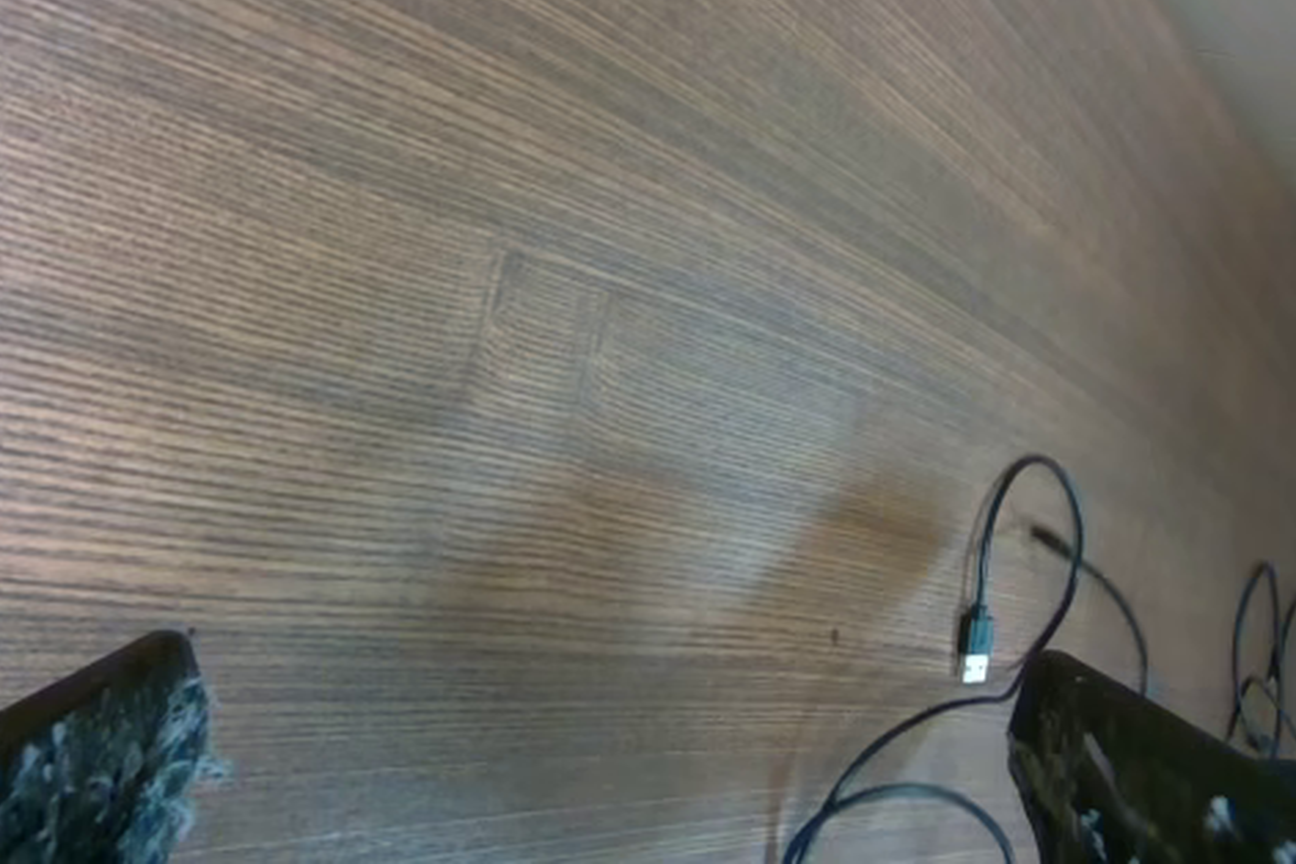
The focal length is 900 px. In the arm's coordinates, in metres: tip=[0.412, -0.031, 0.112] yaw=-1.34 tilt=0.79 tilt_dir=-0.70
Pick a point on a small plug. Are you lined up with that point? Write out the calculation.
Small plug: at (978, 625)
Spot straight below the gripper: (244, 511)
Error right in the picture ≈ 0.323 m
Error up in the picture ≈ -0.086 m
Picture right, in the arm's axes = (cos(yaw), sin(yaw)) = (cos(-1.34), sin(-1.34)) = (0.229, -0.973)
Picture up, in the arm's axes = (-sin(yaw), cos(yaw)) = (0.973, 0.229)
Move = error right * picture right + error up * picture up = 0.323 * (0.229, -0.973) + (-0.086) * (0.973, 0.229) = (-0.010, -0.334) m
Target = tip + move = (0.412, -0.031) + (-0.010, -0.334) = (0.402, -0.365) m
Length of the move = sqrt((-0.010)^2 + (-0.334)^2) = 0.334 m
Lined up (within 0.02 m)? 0.334 >= 0.02, so no
